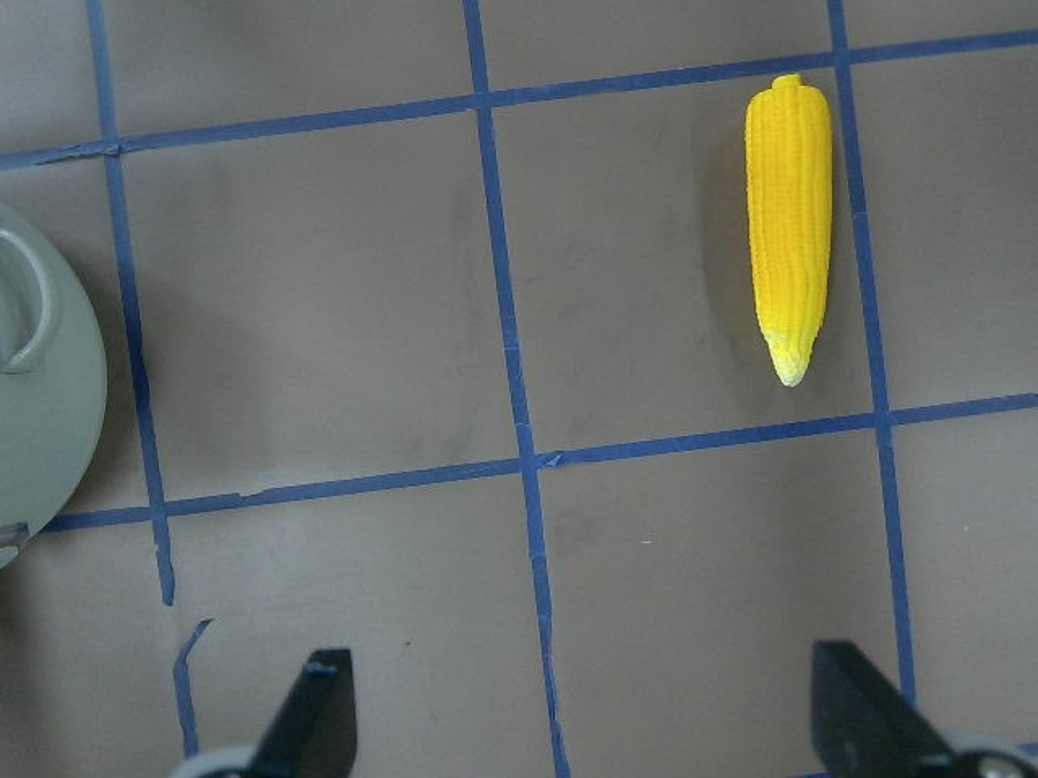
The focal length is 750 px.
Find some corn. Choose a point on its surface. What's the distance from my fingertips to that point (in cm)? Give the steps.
Where the fingertips would meet: at (578, 662), depth ≈ 16.0 cm
Corn: at (787, 117), depth ≈ 44.5 cm
Forward = object depth - fingertip depth = 44.5 - 16.0 = 28.5 cm
Right of the fingertips ≈ 14.5 cm
Down from the fingertips ≈ -22.0 cm
Distance = √(forward² + right² + down²) = √(28.5² + 14.5² + (-22.0)²) = 38.8 cm
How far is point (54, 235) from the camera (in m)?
0.485
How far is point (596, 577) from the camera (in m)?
0.498
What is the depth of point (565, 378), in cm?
49.3
